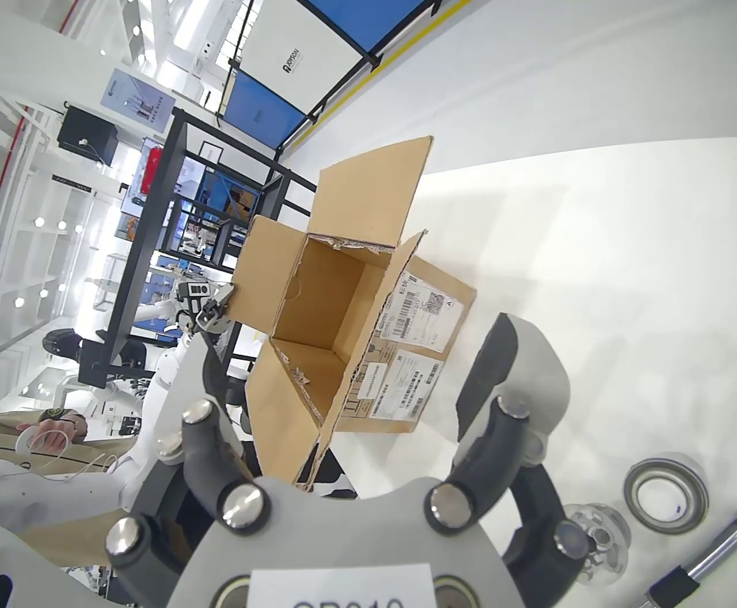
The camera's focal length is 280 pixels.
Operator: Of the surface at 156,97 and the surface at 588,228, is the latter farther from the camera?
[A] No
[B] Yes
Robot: [A] No
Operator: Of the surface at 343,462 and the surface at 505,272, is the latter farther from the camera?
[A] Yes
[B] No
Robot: [B] No
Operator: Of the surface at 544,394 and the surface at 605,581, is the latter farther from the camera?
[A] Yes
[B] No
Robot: [A] Yes
